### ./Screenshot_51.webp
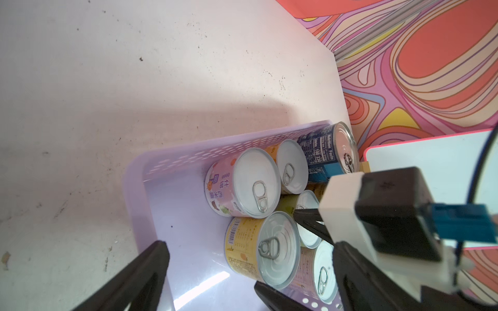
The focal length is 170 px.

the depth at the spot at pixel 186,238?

Roughly 19.3cm

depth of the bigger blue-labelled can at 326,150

Roughly 25.1cm

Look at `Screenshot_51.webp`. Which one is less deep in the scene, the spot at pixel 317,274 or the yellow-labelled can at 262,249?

The yellow-labelled can at 262,249

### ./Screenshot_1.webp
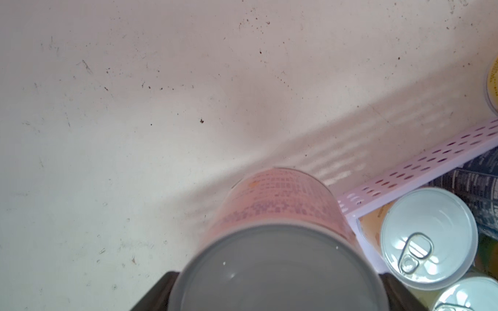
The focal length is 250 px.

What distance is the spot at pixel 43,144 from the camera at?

Roughly 29.2cm

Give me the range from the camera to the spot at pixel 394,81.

Roughly 22.9cm

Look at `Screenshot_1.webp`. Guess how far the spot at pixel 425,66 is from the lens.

Roughly 22.3cm

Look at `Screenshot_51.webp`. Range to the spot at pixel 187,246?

Roughly 19.2cm

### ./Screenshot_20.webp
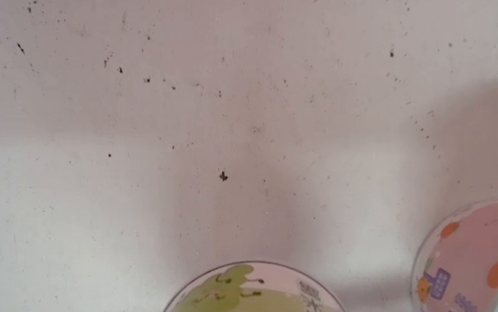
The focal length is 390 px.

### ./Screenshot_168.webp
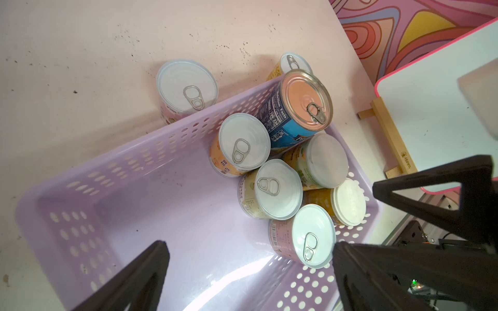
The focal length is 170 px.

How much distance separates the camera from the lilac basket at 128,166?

Roughly 18.2cm

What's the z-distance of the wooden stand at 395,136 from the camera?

Roughly 40.2cm

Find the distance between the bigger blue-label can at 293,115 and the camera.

Roughly 21.3cm

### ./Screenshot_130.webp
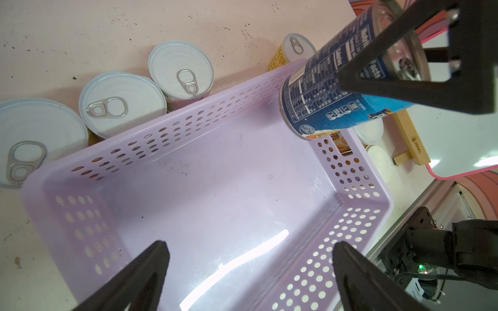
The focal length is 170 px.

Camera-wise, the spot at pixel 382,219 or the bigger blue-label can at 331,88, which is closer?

The bigger blue-label can at 331,88

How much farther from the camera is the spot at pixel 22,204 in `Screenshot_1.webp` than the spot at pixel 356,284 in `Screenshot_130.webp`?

22.1cm

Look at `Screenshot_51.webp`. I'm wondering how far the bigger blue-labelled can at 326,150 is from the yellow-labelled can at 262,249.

Roughly 15.2cm

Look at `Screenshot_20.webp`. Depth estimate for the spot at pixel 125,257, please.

Roughly 18.2cm

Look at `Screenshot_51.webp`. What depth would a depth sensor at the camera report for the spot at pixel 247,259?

Roughly 18.8cm

